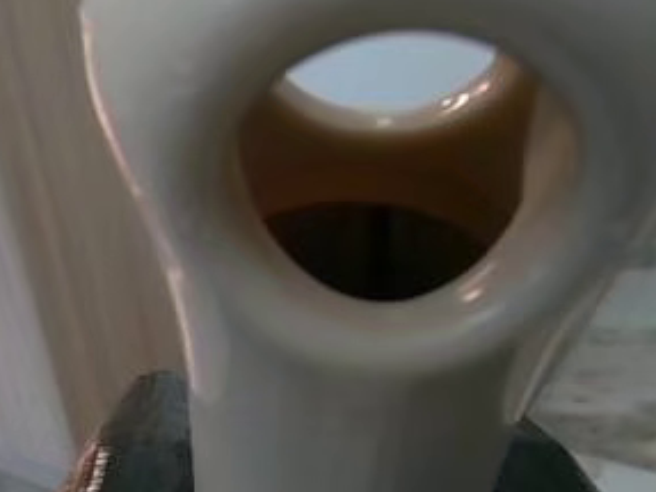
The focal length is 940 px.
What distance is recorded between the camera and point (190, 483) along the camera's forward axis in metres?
0.07

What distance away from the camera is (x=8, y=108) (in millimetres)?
1039

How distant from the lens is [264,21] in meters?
0.06

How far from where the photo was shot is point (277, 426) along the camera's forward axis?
5.7 cm

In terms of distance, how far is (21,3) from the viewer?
1.04m

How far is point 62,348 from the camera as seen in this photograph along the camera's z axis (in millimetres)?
1152

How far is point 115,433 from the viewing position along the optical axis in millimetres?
75

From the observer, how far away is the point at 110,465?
71 mm

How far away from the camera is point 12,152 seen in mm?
1052
